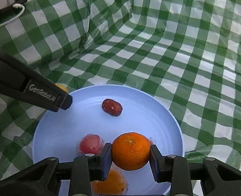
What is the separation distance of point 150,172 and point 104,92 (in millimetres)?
144

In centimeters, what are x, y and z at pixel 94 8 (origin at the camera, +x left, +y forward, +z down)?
(6.6, 37.6, -21.6)

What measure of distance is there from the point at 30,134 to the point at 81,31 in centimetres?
24.8

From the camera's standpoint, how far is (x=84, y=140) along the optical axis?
202 mm

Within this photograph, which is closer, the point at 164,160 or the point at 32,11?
the point at 164,160

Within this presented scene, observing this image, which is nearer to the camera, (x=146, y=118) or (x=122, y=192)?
(x=122, y=192)

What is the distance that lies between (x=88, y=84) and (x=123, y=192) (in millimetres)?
201

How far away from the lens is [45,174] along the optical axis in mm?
71

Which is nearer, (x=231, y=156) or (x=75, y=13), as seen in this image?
(x=231, y=156)

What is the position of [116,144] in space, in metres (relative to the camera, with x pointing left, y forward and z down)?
(0.004, 0.133, 0.036)

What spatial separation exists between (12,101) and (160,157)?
0.237m

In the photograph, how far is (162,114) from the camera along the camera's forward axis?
0.248m

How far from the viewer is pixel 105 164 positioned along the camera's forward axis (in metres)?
0.103

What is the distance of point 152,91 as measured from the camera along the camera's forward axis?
0.304 metres

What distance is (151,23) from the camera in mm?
469

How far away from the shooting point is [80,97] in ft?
0.884

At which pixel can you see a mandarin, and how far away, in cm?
[130,150], 12.6 cm

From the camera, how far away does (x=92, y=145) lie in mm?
197
